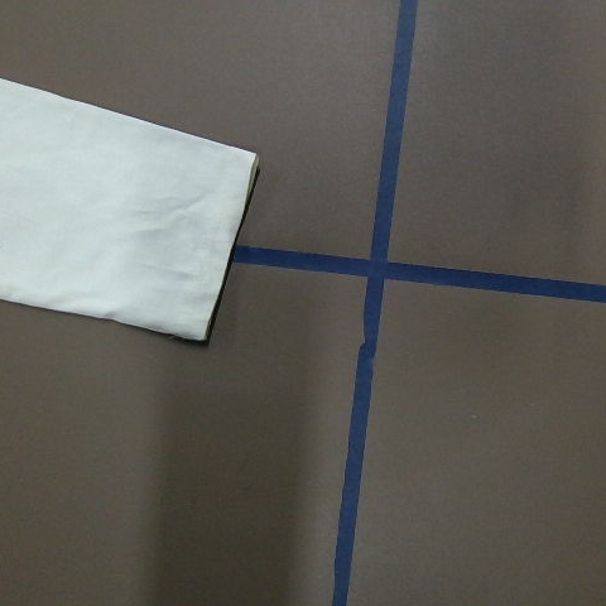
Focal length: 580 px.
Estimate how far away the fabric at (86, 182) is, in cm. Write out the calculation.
Physical size ≈ 12.3 cm
Endpoints: (51, 308), (107, 112)
Size in pixels = sqrt((107 - 51)^2 + (308 - 112)^2) = 204 px
Depth = focal length * physical size / size in pixels = 580 * 12.3 / 204 = 35.0 cm
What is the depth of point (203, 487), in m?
0.35
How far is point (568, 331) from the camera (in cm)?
33.9
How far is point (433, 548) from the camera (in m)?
0.34
